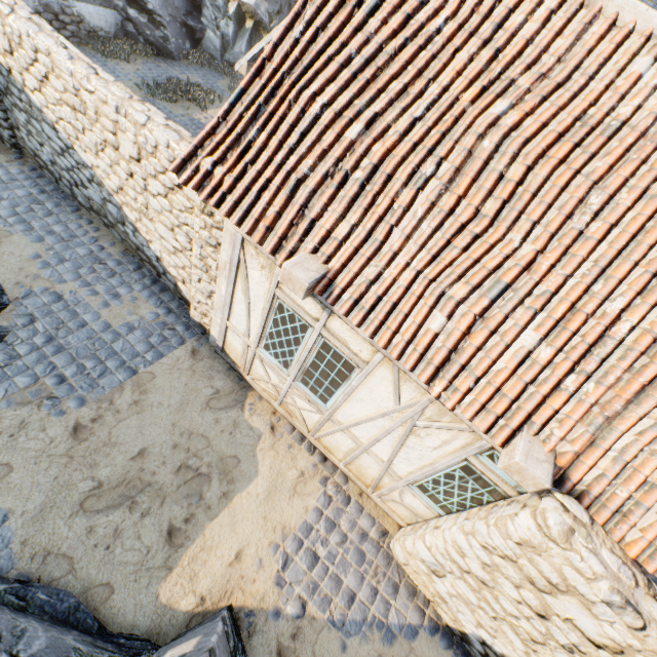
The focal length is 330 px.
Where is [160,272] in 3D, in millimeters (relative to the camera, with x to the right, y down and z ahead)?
(-3317, -1106, 6492)

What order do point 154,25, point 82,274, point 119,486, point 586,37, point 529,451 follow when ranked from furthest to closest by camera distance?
point 154,25 > point 82,274 > point 119,486 > point 586,37 > point 529,451

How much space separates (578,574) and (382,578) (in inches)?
113

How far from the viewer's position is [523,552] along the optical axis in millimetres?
3279

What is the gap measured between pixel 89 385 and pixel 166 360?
1.13 metres

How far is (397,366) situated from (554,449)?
170cm

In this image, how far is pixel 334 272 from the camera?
3.66 m

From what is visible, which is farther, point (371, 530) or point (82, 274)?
point (82, 274)

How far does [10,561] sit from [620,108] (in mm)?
8210

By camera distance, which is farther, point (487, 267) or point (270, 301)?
point (270, 301)

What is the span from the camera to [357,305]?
364cm

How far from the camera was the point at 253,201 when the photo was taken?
12.7 feet

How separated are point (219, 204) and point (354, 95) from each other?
2.01m

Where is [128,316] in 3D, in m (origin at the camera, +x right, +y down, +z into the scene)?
(-3.63, -0.21, 5.98)

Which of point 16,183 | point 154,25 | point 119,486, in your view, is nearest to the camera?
point 119,486

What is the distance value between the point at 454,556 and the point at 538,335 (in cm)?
293

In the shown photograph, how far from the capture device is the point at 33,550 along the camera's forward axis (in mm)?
3842

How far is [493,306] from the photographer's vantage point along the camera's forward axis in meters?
3.42

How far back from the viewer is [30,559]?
12.4 ft

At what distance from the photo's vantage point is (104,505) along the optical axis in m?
4.30

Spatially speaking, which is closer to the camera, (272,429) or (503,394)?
(503,394)

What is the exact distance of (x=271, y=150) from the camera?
3.87 m

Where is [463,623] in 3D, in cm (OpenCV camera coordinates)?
(187, 408, 454)
